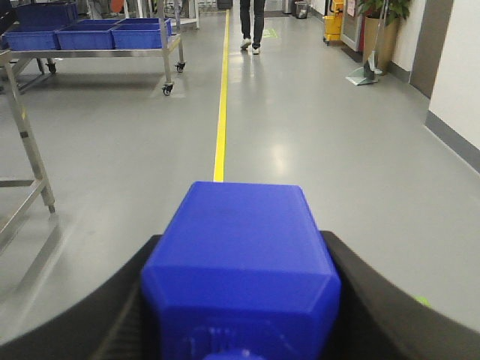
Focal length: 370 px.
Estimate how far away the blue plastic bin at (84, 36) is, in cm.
317.9
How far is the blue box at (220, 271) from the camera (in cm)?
8.6
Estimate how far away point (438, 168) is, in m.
2.13
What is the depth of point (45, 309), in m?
1.33
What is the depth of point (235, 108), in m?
3.01
